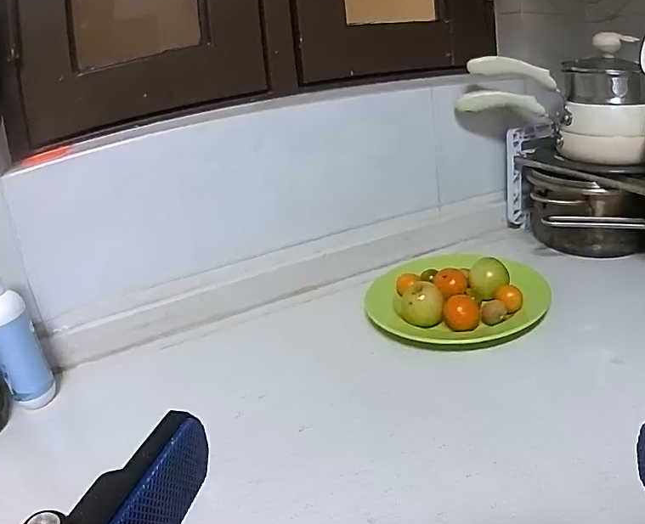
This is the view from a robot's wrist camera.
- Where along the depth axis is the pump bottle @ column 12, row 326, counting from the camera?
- 48.7 cm.
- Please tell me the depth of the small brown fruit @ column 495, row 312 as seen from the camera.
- 53.5 cm.
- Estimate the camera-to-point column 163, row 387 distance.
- 53.6 cm.
